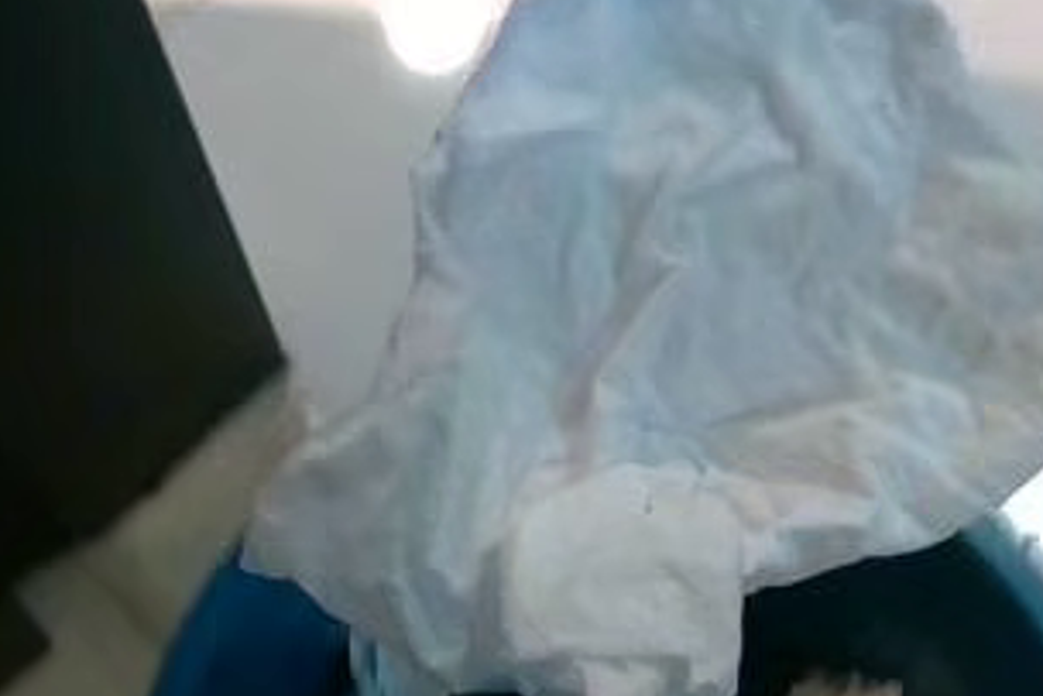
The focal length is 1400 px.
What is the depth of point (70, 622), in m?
0.691
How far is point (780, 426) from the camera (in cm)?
11.0
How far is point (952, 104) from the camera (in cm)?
11.7
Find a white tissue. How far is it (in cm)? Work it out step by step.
Pixel: (753, 324)
Endpoints: (330, 611), (960, 55)
Apparent size = sqrt((960 - 330)^2 + (611 - 55)^2) = 840 px
Physical size ≈ 7.1 cm
Depth = focal length * physical size / apparent size = 1400 * 7.1 / 840 = 11.8 cm
